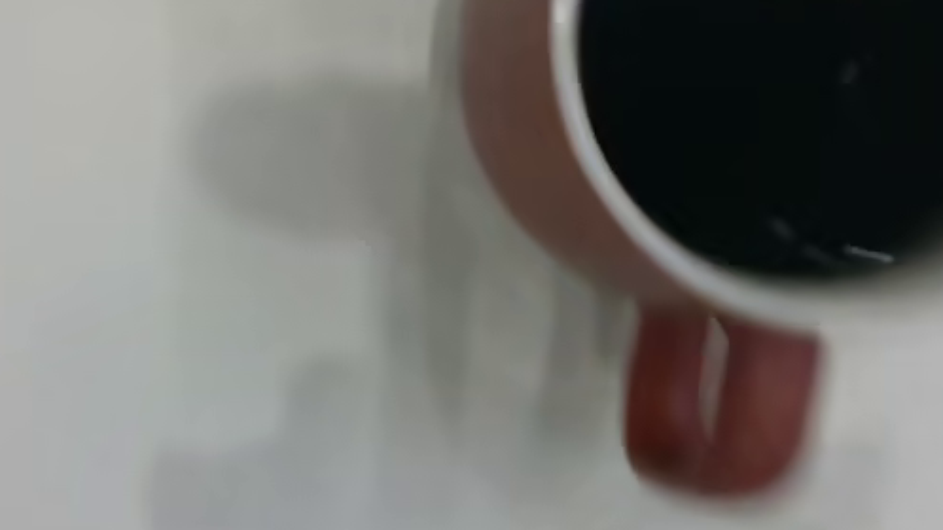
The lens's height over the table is 24.6 cm.
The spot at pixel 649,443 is 6.5 cm above the table.
